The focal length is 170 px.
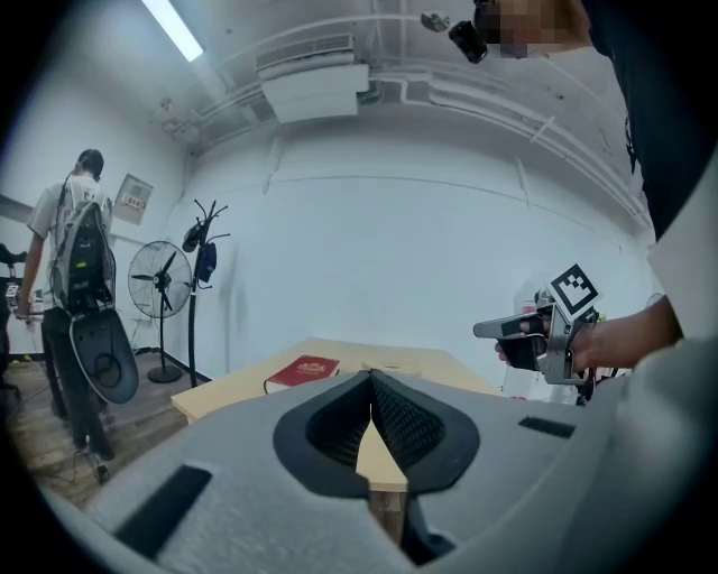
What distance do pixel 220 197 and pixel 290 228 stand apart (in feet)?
3.77

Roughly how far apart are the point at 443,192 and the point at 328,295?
4.193 feet

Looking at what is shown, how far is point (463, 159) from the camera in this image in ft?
4.13

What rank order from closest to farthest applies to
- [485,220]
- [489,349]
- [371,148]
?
1. [489,349]
2. [485,220]
3. [371,148]

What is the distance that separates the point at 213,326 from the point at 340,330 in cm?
129.9

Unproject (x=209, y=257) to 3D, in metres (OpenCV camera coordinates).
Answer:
(-1.137, -0.221, 0.993)

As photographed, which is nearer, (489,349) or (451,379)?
(451,379)

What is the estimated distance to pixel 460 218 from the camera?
1206mm

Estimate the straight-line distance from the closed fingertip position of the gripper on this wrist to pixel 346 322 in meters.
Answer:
1.13

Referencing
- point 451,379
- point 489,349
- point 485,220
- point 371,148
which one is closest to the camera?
point 451,379

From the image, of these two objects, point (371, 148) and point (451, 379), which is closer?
point (451, 379)

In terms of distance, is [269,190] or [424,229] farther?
[269,190]

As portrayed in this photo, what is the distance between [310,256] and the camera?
4.231ft

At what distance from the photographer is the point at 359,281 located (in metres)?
1.23

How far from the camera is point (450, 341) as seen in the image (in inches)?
44.34

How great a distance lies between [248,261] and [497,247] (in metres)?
2.14

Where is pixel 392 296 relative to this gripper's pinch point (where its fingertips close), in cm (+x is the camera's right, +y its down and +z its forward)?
(20.3, 1.5, 109.1)

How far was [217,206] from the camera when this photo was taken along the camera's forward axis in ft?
4.79

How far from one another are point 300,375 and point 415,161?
1.77 meters

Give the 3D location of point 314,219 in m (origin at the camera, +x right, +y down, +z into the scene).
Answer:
(-0.398, -0.564, 1.319)

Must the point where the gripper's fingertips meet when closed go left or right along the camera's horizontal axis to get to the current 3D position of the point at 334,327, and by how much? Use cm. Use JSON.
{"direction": "left", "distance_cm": 21.3}

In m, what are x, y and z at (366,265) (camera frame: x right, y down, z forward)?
(0.027, -0.162, 1.240)

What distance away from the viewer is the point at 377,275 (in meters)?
1.23

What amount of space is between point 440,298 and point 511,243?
32.56 inches

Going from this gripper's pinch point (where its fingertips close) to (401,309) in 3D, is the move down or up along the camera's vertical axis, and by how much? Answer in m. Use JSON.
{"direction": "down", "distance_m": 0.111}

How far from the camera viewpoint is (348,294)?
4.043 ft

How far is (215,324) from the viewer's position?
4.322ft
